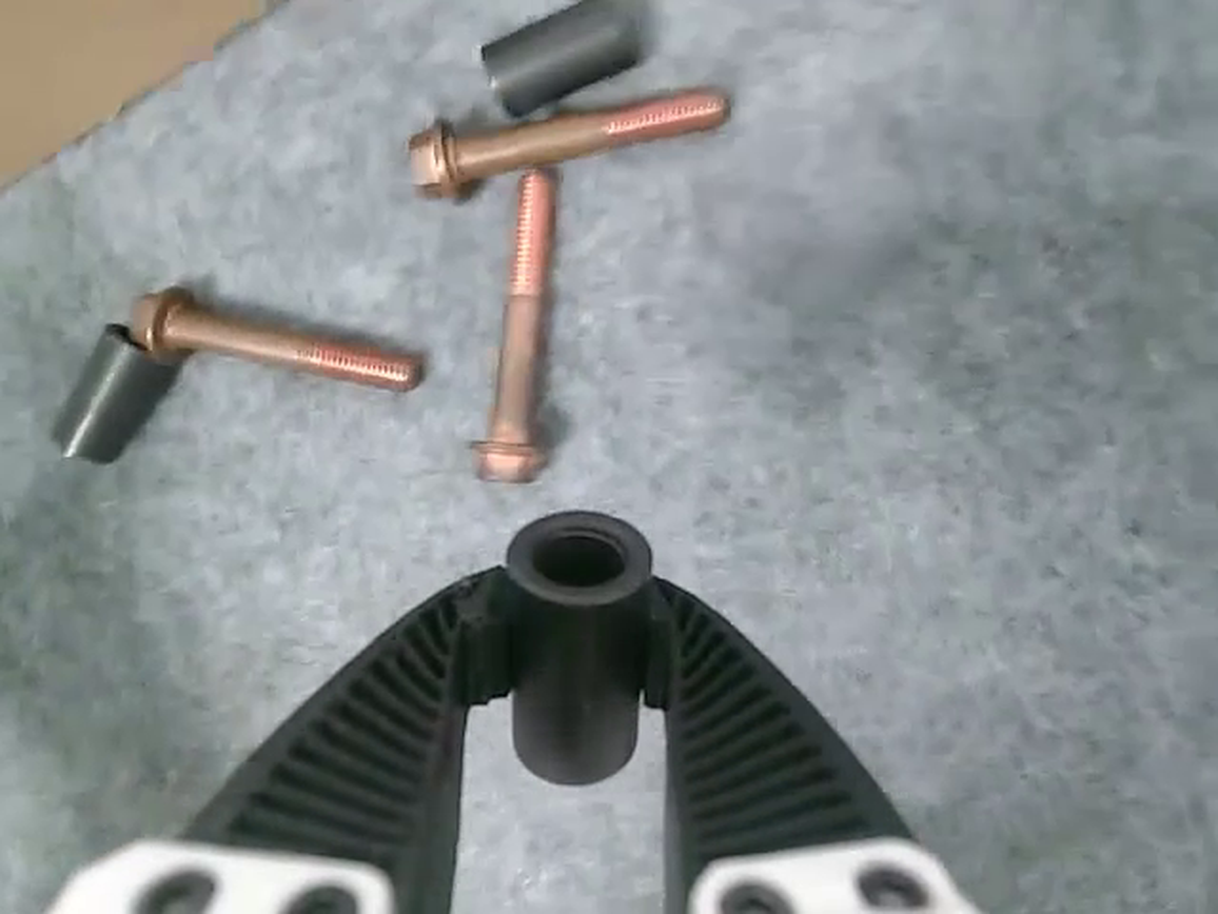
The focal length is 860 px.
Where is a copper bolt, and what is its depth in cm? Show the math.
Location: (446, 162)
Edge pixels: (412, 162), (720, 125)
Size in the image = sqrt((720 - 412)^2 + (162 - 125)^2) = 310 px
True size ≈ 7.4 cm
Distance = focal length * true size / size in the image = 860 * 7.4 / 310 = 20.5 cm
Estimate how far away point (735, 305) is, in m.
0.211
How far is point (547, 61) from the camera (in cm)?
20.0
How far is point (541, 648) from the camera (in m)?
0.114
